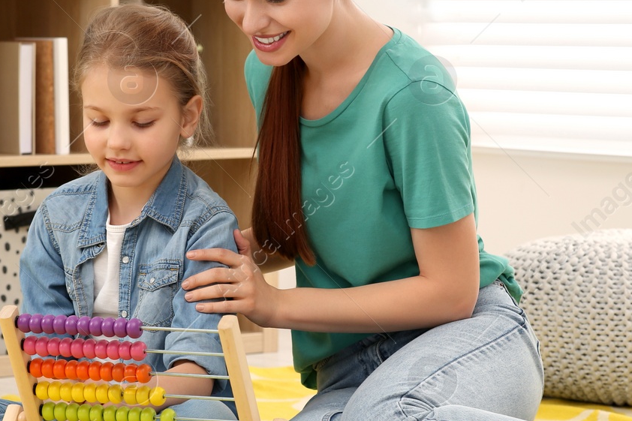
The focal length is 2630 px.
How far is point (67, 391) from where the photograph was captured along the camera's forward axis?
312 centimetres

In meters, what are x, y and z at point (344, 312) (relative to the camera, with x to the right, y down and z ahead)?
(0.04, 0.13, 3.39)

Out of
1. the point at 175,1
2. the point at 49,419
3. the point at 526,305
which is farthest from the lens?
the point at 175,1

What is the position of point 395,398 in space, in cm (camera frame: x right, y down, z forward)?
(10, 23, 323)

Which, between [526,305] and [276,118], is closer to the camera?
[276,118]

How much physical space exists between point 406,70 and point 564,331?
5.60 ft

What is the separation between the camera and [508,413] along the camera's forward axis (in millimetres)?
3486

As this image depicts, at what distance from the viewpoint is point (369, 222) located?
3474mm

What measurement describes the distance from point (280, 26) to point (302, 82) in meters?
0.39

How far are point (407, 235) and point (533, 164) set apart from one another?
11.3 ft

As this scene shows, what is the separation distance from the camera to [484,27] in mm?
7100

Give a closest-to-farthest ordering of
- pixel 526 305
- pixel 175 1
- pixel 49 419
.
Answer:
pixel 49 419 < pixel 526 305 < pixel 175 1

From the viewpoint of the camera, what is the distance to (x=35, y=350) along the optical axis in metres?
3.10

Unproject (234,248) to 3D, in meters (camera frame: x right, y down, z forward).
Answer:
(-0.11, 0.05, 3.46)

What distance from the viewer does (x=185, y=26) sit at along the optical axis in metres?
3.53

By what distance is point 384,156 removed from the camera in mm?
3430

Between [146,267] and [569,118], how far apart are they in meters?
3.44

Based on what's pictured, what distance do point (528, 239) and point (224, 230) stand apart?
3639mm

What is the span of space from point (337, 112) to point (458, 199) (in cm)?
25

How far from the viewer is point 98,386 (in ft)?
10.2

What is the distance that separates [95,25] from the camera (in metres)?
3.45

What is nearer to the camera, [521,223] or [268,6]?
[268,6]

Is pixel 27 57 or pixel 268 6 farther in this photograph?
pixel 27 57
